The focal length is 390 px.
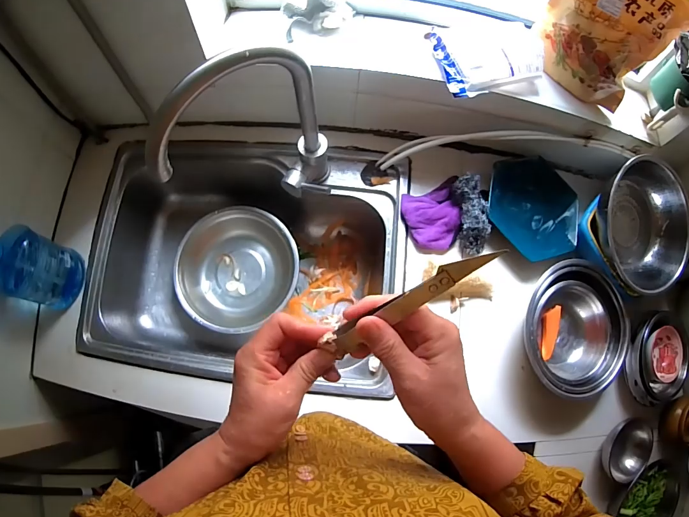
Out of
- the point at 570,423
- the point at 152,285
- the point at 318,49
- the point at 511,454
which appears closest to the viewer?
the point at 511,454

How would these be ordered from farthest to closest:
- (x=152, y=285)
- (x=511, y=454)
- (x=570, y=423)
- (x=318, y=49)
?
(x=152, y=285) > (x=570, y=423) > (x=318, y=49) > (x=511, y=454)

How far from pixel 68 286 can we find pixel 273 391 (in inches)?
22.60

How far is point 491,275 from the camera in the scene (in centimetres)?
65.7

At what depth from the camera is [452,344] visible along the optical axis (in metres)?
0.274

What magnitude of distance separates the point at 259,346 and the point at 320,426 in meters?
0.209

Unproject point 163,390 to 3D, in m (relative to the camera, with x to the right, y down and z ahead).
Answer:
(-0.314, 0.228, 0.603)

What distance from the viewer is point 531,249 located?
0.647m

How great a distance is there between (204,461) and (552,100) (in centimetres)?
70.5

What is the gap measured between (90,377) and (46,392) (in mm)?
157

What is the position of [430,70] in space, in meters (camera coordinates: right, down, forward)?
(0.138, -0.296, 0.557)

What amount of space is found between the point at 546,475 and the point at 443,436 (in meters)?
0.126

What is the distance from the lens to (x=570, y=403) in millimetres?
634

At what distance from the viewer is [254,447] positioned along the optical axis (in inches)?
10.80

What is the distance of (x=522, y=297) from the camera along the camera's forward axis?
2.159 ft

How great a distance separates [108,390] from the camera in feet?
1.938

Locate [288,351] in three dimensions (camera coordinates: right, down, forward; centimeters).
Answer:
(-4.7, 7.9, 32.3)

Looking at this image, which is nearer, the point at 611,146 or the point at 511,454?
the point at 511,454

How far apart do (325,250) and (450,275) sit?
1.909ft

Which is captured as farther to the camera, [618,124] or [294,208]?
[294,208]

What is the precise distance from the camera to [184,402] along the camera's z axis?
0.614 metres

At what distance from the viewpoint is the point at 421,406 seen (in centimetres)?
26.5

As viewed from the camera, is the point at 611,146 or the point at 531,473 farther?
the point at 611,146
